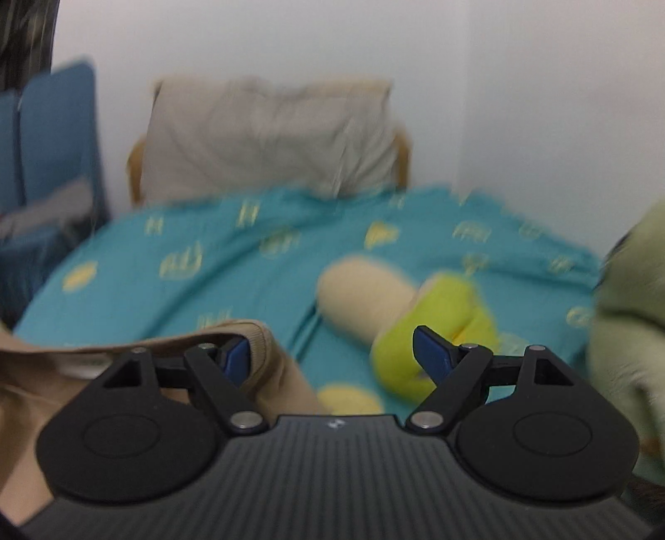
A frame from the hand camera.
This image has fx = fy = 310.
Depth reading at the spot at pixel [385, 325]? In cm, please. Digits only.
24.1
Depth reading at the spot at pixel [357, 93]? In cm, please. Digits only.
75.8
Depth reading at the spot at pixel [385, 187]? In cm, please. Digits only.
76.5
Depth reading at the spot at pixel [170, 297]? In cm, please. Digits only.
32.2
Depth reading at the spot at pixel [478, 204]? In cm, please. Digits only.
74.4
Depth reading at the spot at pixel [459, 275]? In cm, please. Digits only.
42.0
